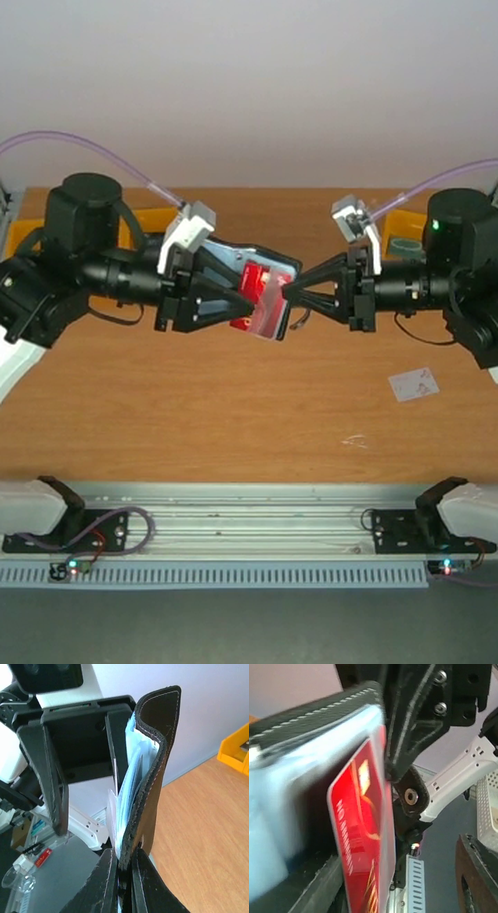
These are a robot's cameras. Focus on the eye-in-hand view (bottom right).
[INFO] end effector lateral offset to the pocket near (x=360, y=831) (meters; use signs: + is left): 0.014
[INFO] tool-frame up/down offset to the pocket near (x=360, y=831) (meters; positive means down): -0.012
